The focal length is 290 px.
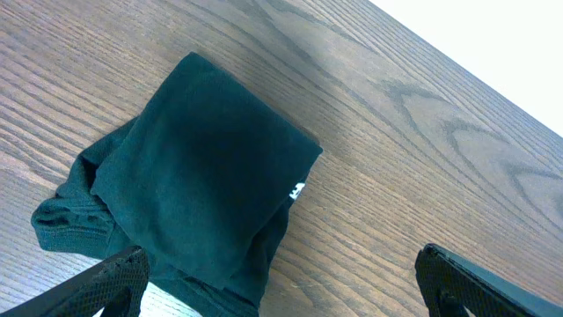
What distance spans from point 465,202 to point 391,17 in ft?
0.821

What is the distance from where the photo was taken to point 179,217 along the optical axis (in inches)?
8.58

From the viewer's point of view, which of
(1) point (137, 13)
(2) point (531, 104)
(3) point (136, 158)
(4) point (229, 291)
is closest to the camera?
(3) point (136, 158)

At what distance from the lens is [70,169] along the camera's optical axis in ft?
0.746

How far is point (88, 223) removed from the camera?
0.214 metres

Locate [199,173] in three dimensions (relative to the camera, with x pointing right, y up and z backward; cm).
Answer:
(-6.7, -1.2, -22.6)

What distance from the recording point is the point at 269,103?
0.293 m

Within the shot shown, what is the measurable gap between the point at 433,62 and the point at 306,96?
192 millimetres

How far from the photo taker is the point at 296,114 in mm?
299

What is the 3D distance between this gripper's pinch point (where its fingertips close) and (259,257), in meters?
0.162

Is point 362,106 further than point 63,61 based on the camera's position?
Yes

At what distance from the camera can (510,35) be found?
1.025ft

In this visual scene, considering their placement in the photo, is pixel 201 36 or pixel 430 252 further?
pixel 201 36

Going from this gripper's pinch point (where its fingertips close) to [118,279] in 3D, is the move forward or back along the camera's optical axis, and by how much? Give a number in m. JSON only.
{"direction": "back", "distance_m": 0.017}

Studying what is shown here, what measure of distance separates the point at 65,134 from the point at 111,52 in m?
0.083

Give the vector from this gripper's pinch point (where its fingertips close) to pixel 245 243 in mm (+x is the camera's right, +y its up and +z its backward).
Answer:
(-30, -35, -138)

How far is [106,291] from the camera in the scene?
0.240 feet

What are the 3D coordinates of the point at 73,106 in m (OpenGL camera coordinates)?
(-0.178, 0.044, -0.238)

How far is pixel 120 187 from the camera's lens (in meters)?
0.200

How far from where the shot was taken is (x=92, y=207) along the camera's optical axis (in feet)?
0.680

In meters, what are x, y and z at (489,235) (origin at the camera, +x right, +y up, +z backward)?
(0.252, -0.094, -0.347)

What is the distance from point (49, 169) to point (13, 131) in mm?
40

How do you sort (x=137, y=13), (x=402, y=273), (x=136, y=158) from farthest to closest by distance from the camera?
(x=402, y=273) → (x=137, y=13) → (x=136, y=158)

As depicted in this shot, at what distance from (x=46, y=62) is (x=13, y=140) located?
0.070m

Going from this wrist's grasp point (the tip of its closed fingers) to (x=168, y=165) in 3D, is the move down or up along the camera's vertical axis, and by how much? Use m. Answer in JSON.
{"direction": "up", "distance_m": 0.028}

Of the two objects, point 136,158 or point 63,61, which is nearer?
point 136,158
